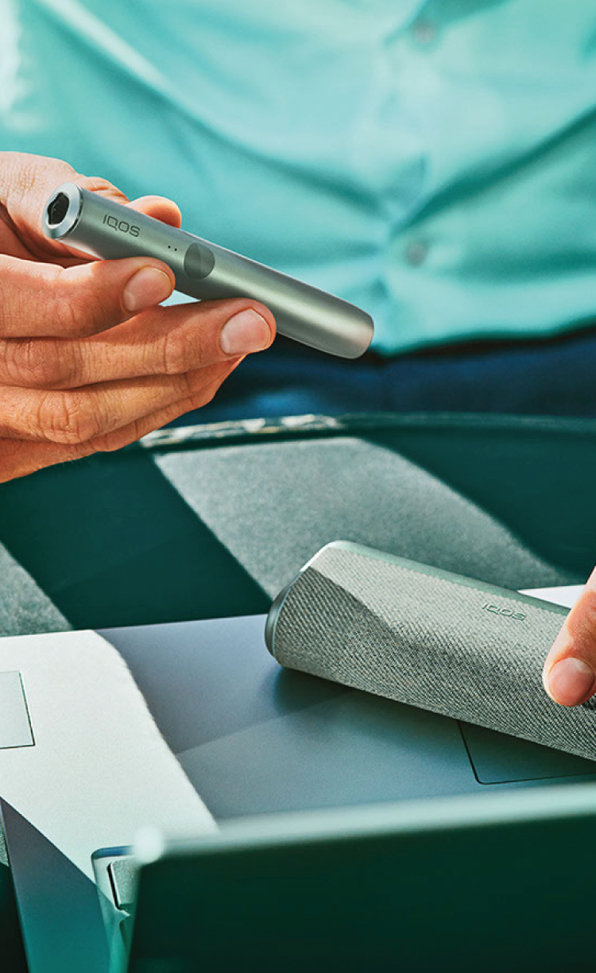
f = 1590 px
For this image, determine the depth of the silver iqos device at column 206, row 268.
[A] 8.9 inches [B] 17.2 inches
B
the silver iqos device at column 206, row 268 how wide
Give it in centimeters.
1.6 centimeters
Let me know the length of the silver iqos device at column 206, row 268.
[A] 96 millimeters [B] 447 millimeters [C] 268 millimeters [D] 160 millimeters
A
